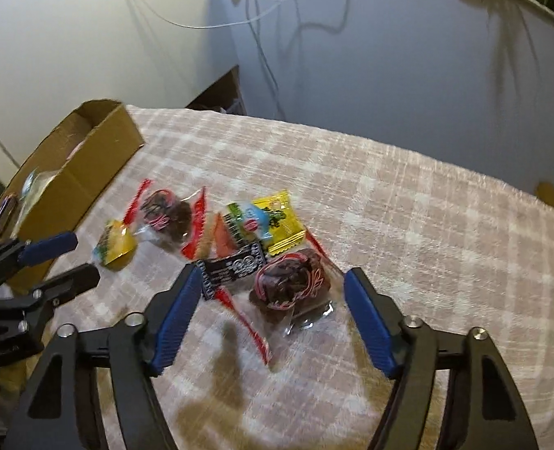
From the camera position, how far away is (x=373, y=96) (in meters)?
0.568

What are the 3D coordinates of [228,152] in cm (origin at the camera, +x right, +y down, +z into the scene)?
(-4.9, -7.3, 24.4)

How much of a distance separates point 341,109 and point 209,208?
0.596 meters

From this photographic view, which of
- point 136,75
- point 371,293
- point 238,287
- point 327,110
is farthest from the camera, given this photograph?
point 327,110

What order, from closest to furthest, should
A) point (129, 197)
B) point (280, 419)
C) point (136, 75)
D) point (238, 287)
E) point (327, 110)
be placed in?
point (280, 419), point (238, 287), point (129, 197), point (136, 75), point (327, 110)

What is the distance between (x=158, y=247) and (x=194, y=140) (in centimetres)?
13.2

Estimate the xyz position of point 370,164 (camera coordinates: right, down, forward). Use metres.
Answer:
(0.083, -0.052, 0.208)

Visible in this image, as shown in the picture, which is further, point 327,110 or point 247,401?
point 327,110

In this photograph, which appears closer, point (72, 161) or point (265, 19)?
point (72, 161)

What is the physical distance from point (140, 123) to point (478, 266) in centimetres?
43.1

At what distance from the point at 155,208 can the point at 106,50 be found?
42.5 centimetres

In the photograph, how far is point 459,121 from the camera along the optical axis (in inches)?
19.44

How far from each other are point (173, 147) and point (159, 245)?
0.126 meters

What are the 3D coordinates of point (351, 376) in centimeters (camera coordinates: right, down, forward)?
(4.5, 9.3, 12.9)

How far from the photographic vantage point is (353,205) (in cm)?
19.0

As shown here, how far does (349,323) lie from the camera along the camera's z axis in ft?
0.482

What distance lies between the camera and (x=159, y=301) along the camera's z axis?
8.3cm

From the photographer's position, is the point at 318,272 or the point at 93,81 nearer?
the point at 318,272

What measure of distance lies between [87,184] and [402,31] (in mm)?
650

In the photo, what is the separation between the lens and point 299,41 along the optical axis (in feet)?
1.695

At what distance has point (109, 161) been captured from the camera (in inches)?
9.53

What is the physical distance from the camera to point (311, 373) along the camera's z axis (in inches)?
5.28

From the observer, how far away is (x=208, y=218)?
0.630 ft
